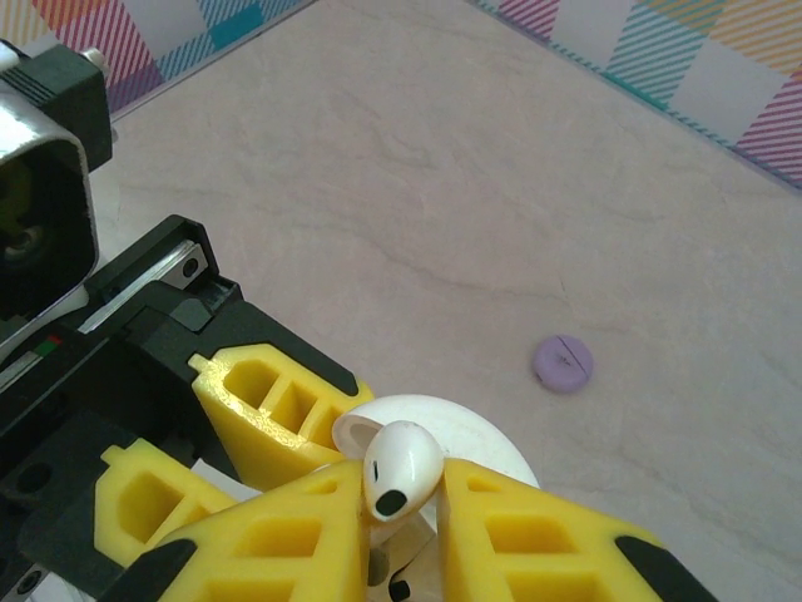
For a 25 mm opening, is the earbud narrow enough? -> yes
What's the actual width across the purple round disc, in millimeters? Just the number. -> 48
